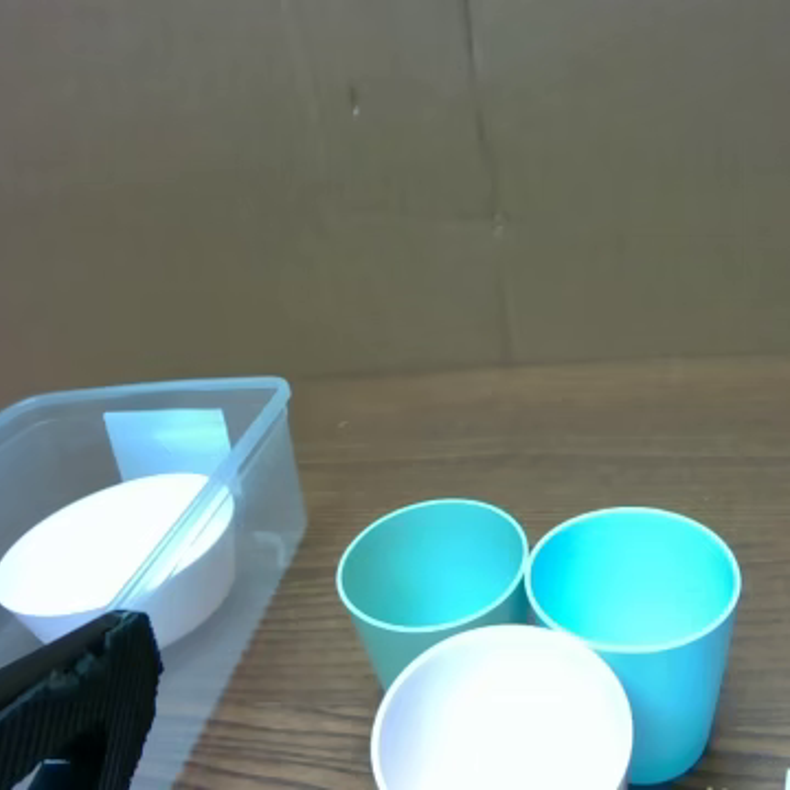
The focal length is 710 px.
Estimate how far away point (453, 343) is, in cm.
63.7
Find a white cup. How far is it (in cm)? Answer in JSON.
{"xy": [503, 714], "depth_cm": 22.3}
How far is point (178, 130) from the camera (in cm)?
58.6
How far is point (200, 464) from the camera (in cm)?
44.8
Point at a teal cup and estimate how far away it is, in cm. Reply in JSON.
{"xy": [635, 571], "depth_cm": 29.5}
